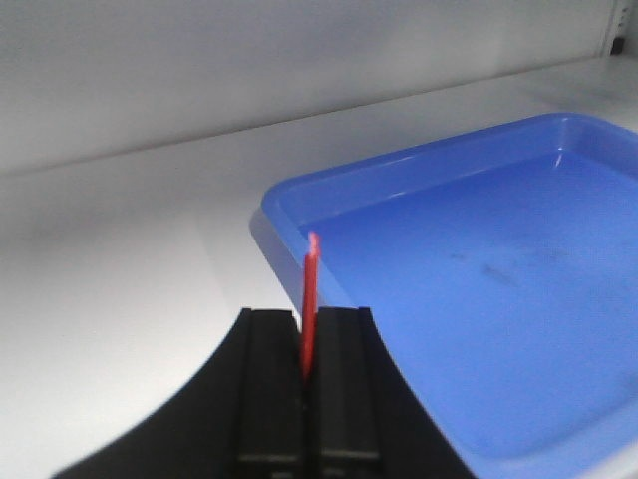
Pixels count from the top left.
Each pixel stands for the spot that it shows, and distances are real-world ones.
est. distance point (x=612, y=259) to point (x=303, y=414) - 31.9 cm
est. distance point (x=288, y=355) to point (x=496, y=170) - 38.8 cm
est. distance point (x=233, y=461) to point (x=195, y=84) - 48.3 cm
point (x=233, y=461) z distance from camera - 6.8 cm
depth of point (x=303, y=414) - 8.2 cm
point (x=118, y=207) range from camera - 42.4 cm
